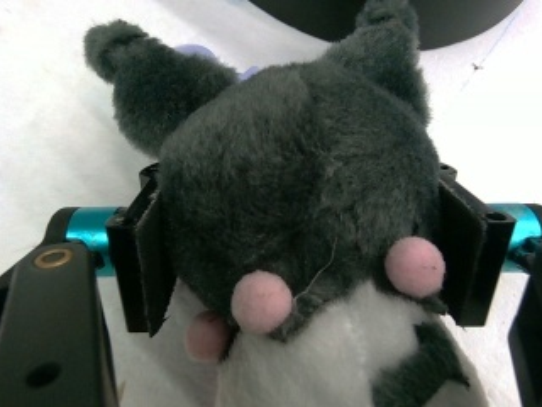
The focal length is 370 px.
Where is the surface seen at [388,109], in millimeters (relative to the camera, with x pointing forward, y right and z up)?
(76, 24, 19)

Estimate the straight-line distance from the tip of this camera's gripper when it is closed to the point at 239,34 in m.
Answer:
0.08

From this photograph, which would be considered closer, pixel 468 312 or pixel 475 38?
pixel 468 312

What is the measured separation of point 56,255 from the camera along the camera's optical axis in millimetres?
69

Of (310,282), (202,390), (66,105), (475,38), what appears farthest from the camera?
(475,38)

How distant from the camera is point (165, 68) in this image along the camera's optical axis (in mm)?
86

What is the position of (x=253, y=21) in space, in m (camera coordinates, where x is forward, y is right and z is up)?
(0.141, -0.007, 0.070)

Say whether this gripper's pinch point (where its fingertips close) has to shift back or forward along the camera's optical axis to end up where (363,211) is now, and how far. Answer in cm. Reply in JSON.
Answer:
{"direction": "back", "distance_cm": 4.2}

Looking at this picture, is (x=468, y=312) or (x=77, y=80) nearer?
(x=468, y=312)

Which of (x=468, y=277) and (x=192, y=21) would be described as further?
(x=192, y=21)

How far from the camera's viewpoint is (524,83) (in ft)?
0.47

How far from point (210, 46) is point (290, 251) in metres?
0.10

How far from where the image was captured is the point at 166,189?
0.08 m

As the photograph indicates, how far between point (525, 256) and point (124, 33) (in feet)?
0.35

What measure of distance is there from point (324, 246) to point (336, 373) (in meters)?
0.02

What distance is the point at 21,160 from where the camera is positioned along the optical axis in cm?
11.7

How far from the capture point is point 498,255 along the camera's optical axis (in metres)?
0.07

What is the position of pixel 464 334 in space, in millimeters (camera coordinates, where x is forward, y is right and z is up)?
(112, 58, -40)

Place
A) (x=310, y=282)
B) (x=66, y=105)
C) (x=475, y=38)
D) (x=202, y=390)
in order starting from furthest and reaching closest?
(x=475, y=38), (x=66, y=105), (x=202, y=390), (x=310, y=282)

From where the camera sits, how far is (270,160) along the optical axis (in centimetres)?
7.1

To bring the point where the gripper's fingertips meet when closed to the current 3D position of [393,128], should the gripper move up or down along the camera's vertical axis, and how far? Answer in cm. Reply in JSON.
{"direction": "up", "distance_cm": 2.2}

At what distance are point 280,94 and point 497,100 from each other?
0.349 feet

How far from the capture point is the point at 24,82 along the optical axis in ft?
0.41

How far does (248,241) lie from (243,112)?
2.6 cm

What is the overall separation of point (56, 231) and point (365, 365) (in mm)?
67

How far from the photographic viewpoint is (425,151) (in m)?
0.08

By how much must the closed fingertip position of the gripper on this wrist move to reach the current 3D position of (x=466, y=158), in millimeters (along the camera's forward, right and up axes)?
(18, 63, 22)
